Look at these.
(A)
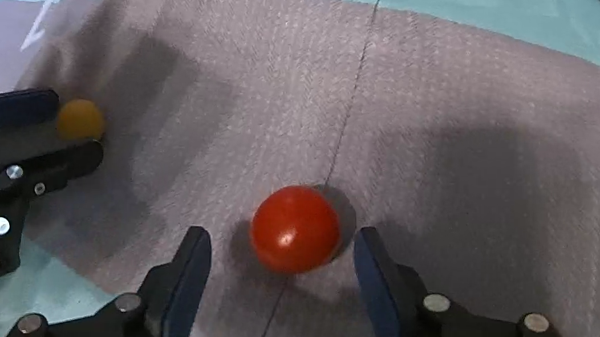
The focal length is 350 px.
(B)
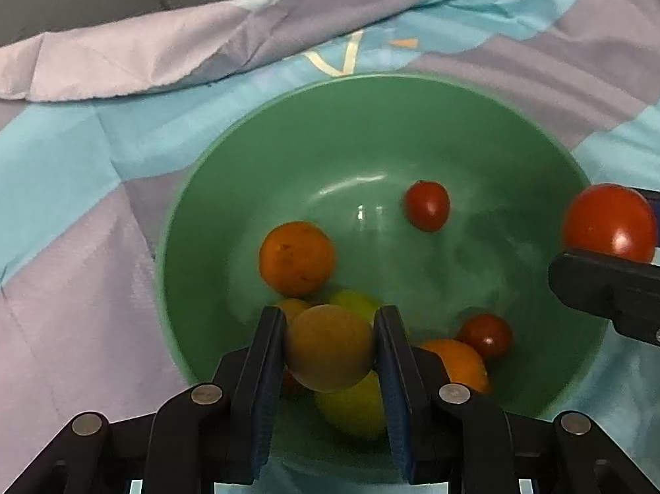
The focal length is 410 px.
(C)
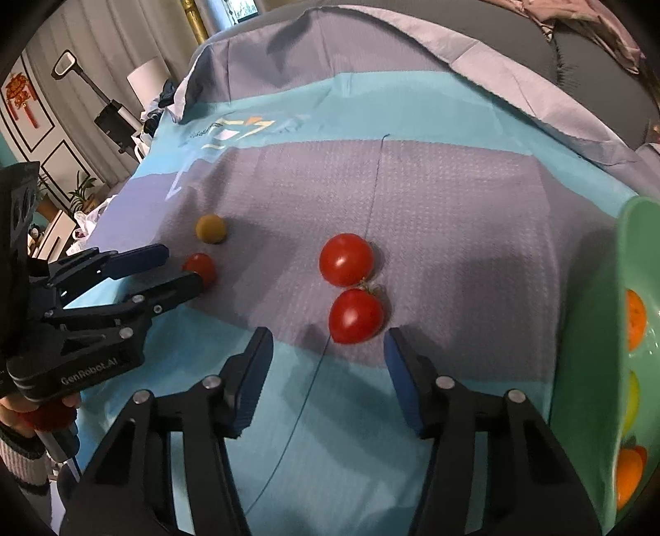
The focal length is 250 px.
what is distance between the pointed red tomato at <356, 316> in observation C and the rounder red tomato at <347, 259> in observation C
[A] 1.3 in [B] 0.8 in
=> [A]
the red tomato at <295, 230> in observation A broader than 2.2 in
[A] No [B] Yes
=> [A]
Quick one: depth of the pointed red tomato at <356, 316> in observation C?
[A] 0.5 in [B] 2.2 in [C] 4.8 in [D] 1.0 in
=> [C]
